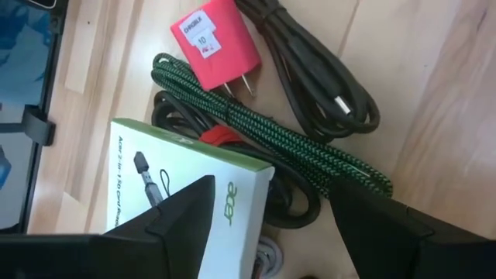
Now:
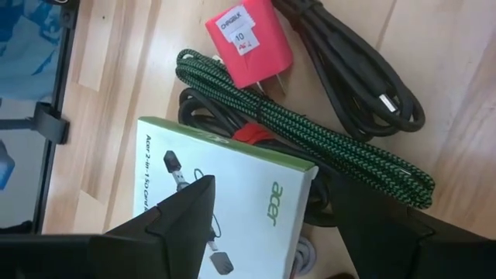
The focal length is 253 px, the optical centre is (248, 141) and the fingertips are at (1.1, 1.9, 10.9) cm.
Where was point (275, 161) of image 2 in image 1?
[231, 161]
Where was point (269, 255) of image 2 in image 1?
[225, 254]
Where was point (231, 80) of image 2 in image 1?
[200, 83]
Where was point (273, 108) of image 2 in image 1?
[240, 110]
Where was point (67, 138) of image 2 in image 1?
[52, 140]
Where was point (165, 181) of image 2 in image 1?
[135, 182]
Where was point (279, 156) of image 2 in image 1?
[238, 157]
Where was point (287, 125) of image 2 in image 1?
[252, 127]
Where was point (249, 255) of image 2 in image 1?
[210, 255]
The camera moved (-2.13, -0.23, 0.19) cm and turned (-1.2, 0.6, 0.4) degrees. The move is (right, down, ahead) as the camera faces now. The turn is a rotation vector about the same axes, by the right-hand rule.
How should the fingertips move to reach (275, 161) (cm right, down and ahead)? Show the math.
Same point in image 1: (231, 161)
Lens distortion: small
Corrected for the turn = (231, 161) rotated by (1.2, -0.6, -0.4) degrees = (228, 156)
Parallax in x = 228 - 275 = -47 px
Pixels from centre = 228 - 248 = -20 px
Depth = (focal length × move right - pixels from centre × move ahead) / parallax = (253 × (-2.13) - (-20) × 0.19) / (-47) = (-538.89 - (-3.8)) / (-47) = -535.09 / (-47) = 11.4 cm
Right of the camera = (x - centre x) × depth / focal length = (275 - 248) × 11.4 / 253 = 1.2 cm
Down from the camera = (y - centre y) × depth / focal length = (161 - 141) × 11.4 / 253 = 0.9 cm
From the fingertips = (right, down, depth) - fingertips = (1.2, 0.9, 11.4) - (1.1, 1.9, 10.9) = (0.1, -1.0, 0.5) cm
Is that point where the fingertips would close? maybe
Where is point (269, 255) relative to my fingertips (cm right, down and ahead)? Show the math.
Same point in image 1: (225, 254)
Lens distortion: small
Corrected for the turn = (225, 254) rotated by (1.2, -0.6, -0.4) degrees = (223, 248)
Parallax in x = 223 - 269 = -46 px
Pixels from centre = 223 - 248 = -25 px
Depth = (focal length × move right - pixels from centre × move ahead) / parallax = (253 × (-2.13) - (-25) × 0.19) / (-46) = (-538.89 - (-4.75)) / (-46) = -534.14 / (-46) = 11.6 cm
Right of the camera = (x - centre x) × depth / focal length = (269 - 248) × 11.6 / 253 = 1.0 cm
Down from the camera = (y - centre y) × depth / focal length = (255 - 141) × 11.6 / 253 = 5.2 cm
From the fingertips = (right, down, depth) - fingertips = (1.0, 5.2, 11.6) - (1.1, 1.9, 10.9) = (-0.1, 3.3, 0.7) cm
Is that point where the fingertips would close? no
